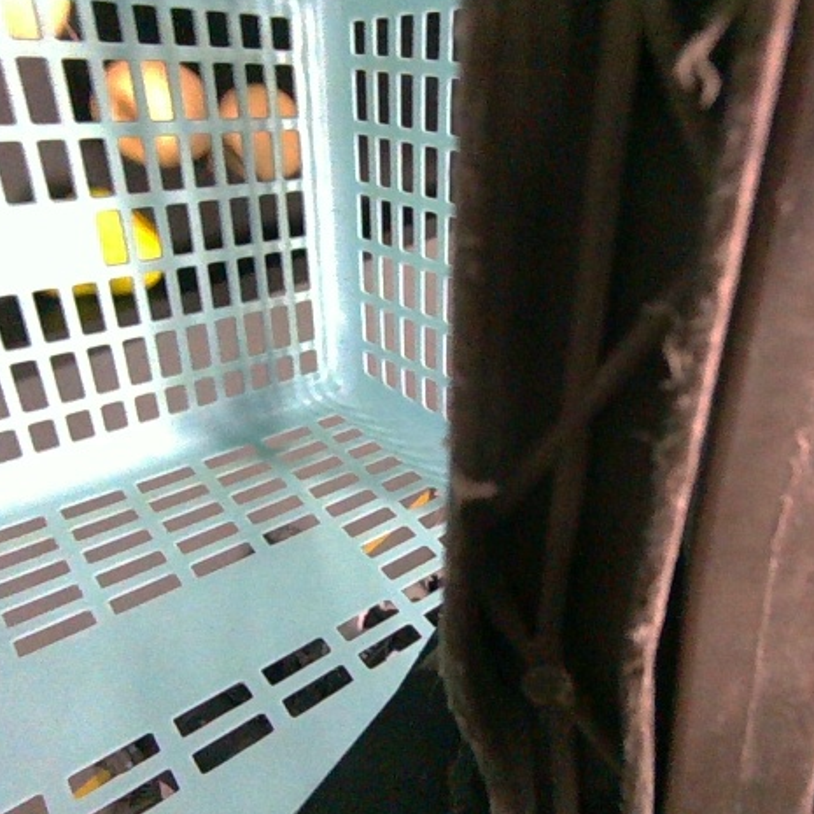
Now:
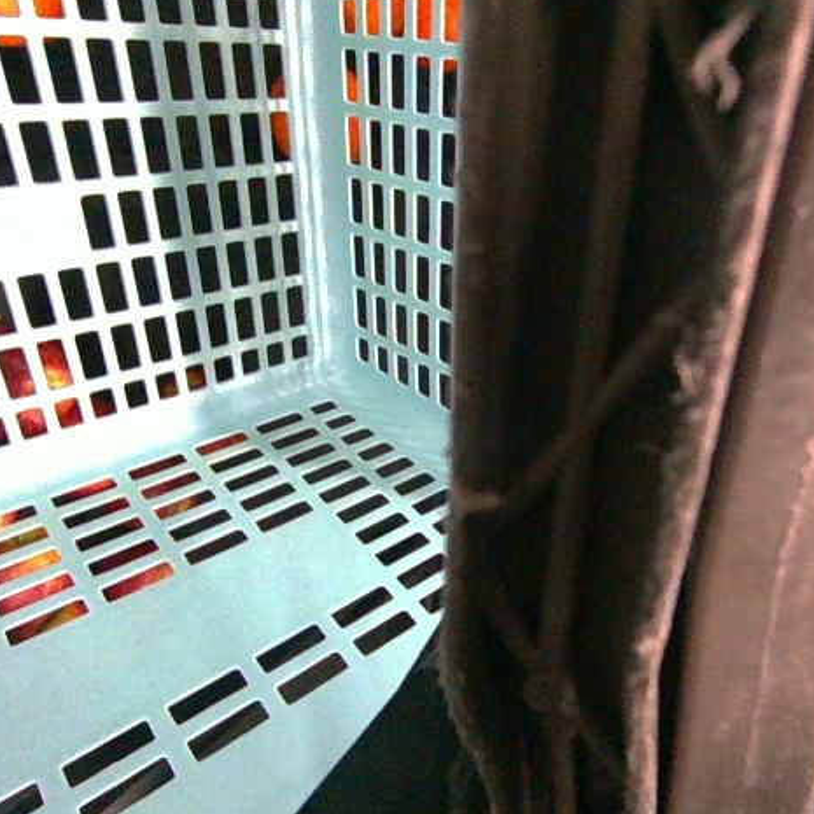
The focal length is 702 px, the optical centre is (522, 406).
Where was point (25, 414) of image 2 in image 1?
[13, 365]
